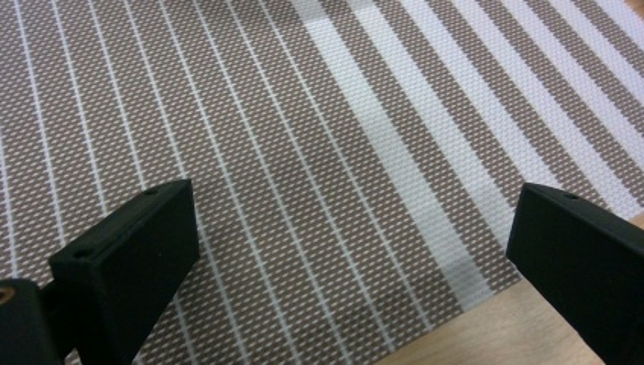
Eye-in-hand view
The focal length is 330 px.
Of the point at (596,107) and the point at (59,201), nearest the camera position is the point at (59,201).
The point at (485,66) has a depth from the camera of 13.5 cm.
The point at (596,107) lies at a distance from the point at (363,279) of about 11.9 cm.
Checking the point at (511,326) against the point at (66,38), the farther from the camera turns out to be the point at (66,38).
